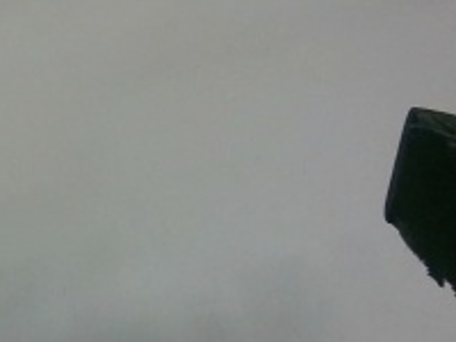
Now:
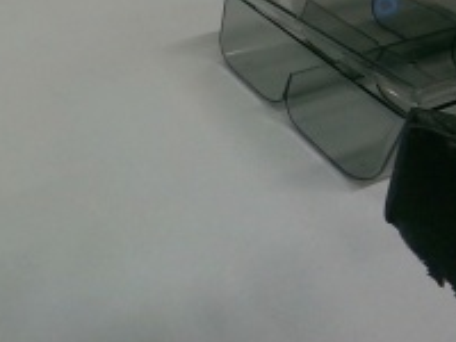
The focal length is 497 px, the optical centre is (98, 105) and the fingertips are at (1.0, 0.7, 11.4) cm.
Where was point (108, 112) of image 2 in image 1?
[126, 124]
